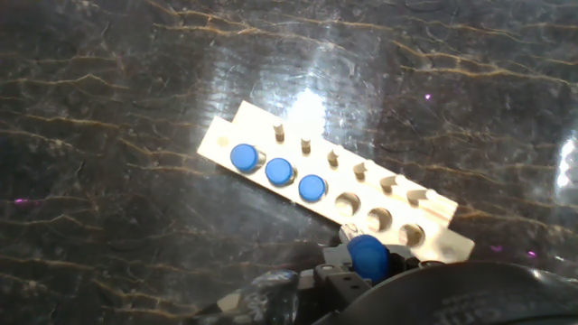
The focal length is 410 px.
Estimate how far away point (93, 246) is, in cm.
41.6
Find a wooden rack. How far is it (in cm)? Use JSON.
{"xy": [315, 154], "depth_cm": 40.4}
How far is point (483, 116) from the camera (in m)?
0.415
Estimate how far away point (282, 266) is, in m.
0.414
